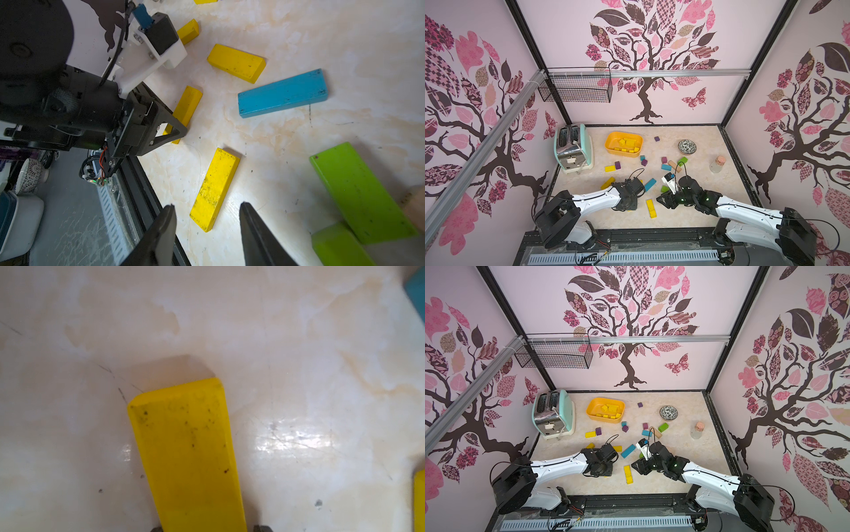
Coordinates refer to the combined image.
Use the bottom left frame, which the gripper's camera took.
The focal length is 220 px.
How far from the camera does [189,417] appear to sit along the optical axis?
6.7 cm

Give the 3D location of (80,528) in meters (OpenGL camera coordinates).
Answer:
(-0.055, -0.051, -0.089)

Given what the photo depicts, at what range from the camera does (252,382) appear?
0.268 ft

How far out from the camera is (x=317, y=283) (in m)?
0.077

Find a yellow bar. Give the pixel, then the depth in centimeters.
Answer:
(188, 465), 7.0 centimeters

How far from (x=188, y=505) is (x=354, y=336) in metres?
0.080

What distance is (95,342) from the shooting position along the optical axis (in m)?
0.074

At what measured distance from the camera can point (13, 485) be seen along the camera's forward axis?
3.21 inches

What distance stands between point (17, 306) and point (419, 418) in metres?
0.150

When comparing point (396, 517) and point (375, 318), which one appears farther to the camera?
point (396, 517)

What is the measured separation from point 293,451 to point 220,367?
4.4 centimetres

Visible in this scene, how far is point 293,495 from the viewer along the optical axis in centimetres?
9.4

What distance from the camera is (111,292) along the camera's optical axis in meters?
0.071

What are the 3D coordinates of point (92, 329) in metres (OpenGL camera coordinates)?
(-0.039, 0.021, -0.073)

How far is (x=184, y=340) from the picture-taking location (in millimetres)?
76

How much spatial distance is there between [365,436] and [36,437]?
0.126m

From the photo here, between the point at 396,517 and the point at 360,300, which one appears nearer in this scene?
the point at 360,300

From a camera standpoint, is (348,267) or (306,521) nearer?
(348,267)
